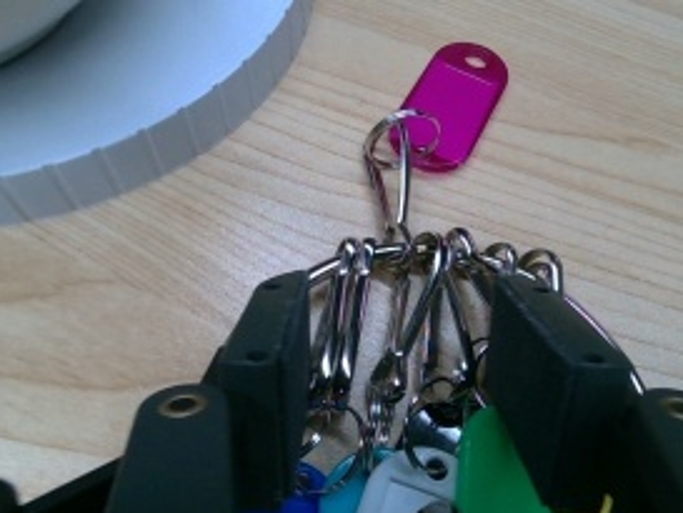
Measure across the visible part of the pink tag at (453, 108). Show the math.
Actual size ≈ 2.1 cm
Endpoints: (414, 88), (483, 124)
Apparent size = √((483 − 414)² + (124 − 88)²) = 78 px
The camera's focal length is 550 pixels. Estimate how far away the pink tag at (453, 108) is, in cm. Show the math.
Depth = focal length × actual size ÷ apparent size = 550 × 2.1 ÷ 78 = 14.8 cm
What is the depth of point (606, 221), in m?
0.135
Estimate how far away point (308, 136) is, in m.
0.138
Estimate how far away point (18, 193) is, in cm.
11.5
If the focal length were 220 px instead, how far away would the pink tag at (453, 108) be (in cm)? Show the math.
Depth = focal length × actual size ÷ apparent size = 220 × 2.1 ÷ 78 = 5.9 cm
